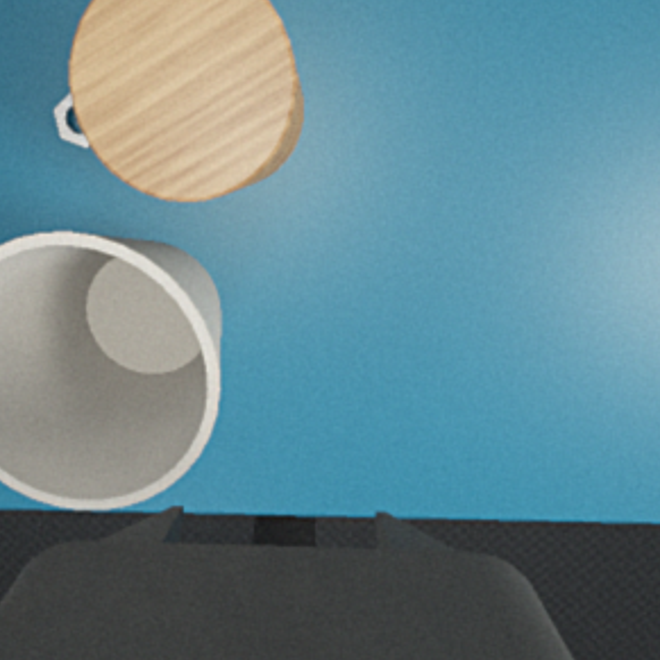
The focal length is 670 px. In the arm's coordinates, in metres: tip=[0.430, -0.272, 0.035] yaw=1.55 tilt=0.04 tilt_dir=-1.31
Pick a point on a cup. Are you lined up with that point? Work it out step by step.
Cup: pixel (82, 366)
Where the gripper would land: (293, 392)
Error right in the image: about -0.076 m
Error up in the image: about 0.014 m
Image right, in the arm's axes = (cos(yaw), sin(yaw)) = (cos(1.55), sin(1.55)) = (0.021, 1.000)
Image up, in the arm's axes = (-sin(yaw), cos(yaw)) = (-1.000, 0.021)
Move = error right * image right + error up * image up = -0.076 * (0.021, 1.000) + 0.014 * (-1.000, 0.021) = (-0.016, -0.076) m
Goal = tip + move = (0.430, -0.272) + (-0.016, -0.076) = (0.414, -0.348) m
Length of the move = sqrt((-0.016)^2 + (-0.076)^2) = 0.078 m
Lined up (within 0.02 m)? 0.078 >= 0.02, so no
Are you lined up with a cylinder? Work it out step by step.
Cylinder: pixel (184, 80)
Where the gripper would land: (293, 392)
Error right in the image: about -0.024 m
Error up in the image: about 0.104 m
Image right, in the arm's axes = (cos(yaw), sin(yaw)) = (cos(1.55), sin(1.55)) = (0.021, 1.000)
Image up, in the arm's axes = (-sin(yaw), cos(yaw)) = (-1.000, 0.021)
Move = error right * image right + error up * image up = -0.024 * (0.021, 1.000) + 0.104 * (-1.000, 0.021) = (-0.105, -0.022) m
Goal = tip + move = (0.430, -0.272) + (-0.105, -0.022) = (0.325, -0.294) m
Length of the move = sqrt((-0.105)^2 + (-0.022)^2) = 0.107 m
Lined up (within 0.02 m)? 0.107 >= 0.02, so no
